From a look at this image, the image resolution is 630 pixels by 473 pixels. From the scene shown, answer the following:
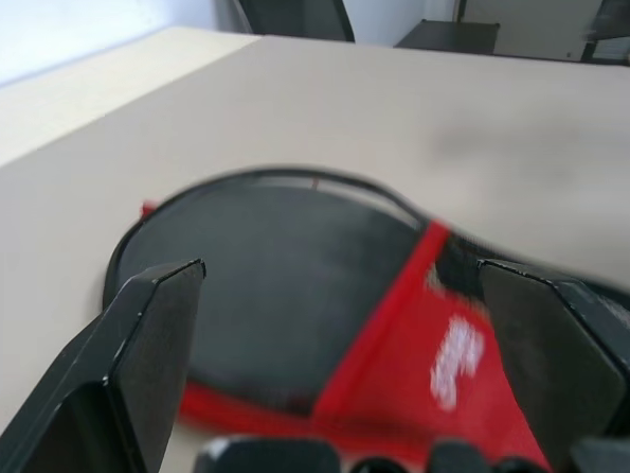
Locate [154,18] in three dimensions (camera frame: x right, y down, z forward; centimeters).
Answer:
(-30.7, -41.5, 78.6)

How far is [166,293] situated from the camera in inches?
3.08

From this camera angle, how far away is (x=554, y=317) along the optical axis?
2.91 inches

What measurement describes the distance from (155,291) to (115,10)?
823 mm

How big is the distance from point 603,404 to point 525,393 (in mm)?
21

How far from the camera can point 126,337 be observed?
6.3 centimetres

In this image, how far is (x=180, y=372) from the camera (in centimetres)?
8.4

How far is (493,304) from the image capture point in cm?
9.9

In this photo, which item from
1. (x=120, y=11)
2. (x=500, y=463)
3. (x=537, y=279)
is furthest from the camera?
(x=120, y=11)

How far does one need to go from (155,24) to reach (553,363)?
90.6cm

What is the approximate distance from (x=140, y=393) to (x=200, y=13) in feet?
3.180

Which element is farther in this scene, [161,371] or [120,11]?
[120,11]

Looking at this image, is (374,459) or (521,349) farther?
(521,349)

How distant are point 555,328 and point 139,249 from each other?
0.208m

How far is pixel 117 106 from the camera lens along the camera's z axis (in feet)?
1.646

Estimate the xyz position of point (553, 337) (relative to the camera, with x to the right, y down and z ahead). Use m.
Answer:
(0.042, 0.018, 0.074)

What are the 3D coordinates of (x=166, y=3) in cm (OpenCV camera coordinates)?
(-28.8, -45.3, 80.2)

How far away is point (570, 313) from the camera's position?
0.231 feet

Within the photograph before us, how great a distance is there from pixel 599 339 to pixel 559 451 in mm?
23

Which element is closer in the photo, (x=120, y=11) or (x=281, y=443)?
(x=281, y=443)

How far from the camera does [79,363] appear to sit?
6.0cm

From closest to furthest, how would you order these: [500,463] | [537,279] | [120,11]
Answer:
1. [500,463]
2. [537,279]
3. [120,11]

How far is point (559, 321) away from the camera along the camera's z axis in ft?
0.238
